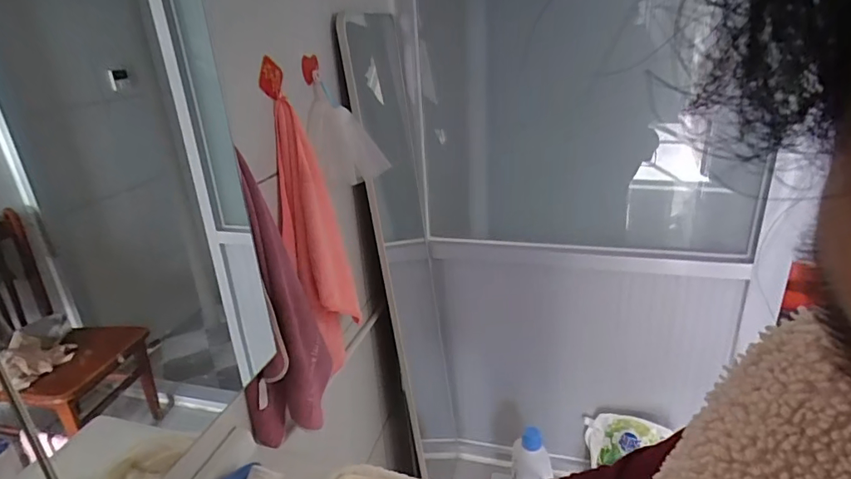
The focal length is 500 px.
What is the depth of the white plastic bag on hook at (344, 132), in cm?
93.5
